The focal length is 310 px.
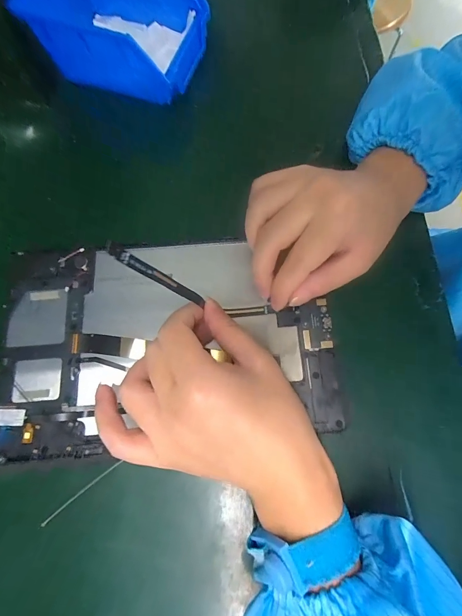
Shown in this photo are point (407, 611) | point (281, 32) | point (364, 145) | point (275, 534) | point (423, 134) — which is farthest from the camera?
point (281, 32)

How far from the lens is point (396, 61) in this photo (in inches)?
9.60

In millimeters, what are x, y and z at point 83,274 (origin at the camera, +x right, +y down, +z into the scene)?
(-113, -27, 244)

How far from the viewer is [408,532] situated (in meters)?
0.18

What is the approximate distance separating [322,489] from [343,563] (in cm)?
3.2

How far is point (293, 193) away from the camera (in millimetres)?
204

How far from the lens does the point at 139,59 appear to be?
0.26 meters

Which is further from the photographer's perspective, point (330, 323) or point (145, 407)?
point (330, 323)

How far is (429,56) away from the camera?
0.22 m

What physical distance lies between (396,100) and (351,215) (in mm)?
119

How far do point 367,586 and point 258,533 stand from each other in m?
0.06

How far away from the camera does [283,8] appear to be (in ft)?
2.00

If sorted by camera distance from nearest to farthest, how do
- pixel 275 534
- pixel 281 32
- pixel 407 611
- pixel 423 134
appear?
pixel 407 611
pixel 275 534
pixel 423 134
pixel 281 32

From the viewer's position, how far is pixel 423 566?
0.18 meters

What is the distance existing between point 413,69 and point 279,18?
0.62 meters

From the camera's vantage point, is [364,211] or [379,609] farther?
[364,211]

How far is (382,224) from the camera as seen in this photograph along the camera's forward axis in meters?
0.21

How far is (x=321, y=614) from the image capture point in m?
0.16

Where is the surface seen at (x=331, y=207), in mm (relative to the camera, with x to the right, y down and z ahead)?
(63, -63, 191)

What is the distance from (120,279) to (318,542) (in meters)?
0.21

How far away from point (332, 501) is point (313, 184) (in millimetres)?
188

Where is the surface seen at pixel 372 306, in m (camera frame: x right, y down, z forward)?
(0.126, -0.002, 0.276)
